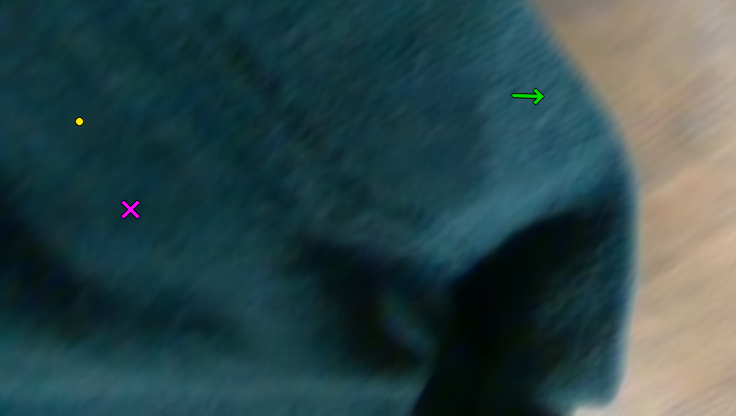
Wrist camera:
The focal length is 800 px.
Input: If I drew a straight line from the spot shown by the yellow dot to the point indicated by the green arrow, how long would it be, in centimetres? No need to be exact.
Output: 5 cm
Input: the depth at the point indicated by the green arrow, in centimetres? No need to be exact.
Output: 8 cm
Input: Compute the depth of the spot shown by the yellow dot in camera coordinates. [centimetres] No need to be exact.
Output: 10 cm
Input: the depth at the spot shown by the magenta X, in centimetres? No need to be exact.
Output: 10 cm
